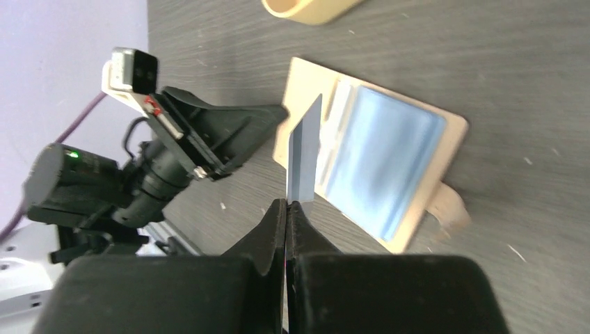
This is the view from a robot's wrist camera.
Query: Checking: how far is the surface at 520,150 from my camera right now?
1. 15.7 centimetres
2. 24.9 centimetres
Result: 1. 15.7 centimetres
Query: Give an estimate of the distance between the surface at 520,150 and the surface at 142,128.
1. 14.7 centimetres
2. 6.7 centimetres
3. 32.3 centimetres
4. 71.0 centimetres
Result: 4. 71.0 centimetres
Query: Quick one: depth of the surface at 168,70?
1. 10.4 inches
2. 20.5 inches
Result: 2. 20.5 inches
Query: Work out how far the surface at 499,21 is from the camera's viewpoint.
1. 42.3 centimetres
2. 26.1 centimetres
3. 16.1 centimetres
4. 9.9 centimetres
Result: 3. 16.1 centimetres
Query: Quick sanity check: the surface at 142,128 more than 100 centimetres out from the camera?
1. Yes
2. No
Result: 2. No
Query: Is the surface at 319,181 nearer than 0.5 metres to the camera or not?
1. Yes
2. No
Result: 1. Yes
